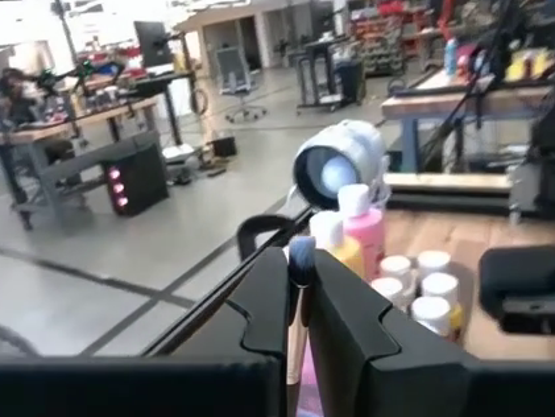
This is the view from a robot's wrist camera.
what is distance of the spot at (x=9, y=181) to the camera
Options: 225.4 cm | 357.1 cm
357.1 cm
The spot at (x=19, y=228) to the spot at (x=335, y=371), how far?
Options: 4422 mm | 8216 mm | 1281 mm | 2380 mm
4422 mm
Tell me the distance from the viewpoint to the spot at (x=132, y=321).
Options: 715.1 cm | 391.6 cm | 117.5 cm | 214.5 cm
214.5 cm
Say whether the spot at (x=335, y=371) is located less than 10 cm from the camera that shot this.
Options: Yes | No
Yes
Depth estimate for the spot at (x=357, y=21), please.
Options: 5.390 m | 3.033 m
5.390 m
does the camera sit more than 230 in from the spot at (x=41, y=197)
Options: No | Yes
No
